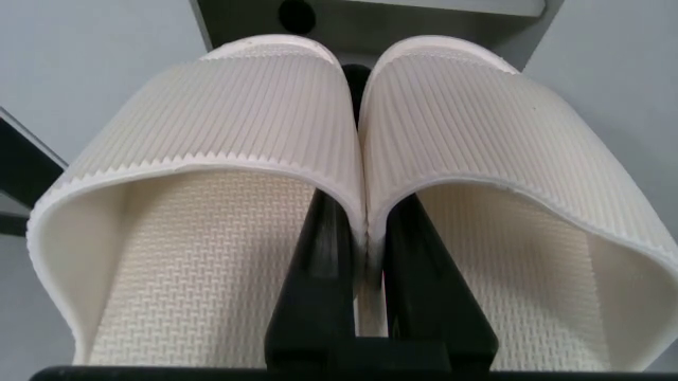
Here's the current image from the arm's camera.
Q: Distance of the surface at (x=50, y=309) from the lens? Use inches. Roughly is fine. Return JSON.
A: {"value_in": 30}
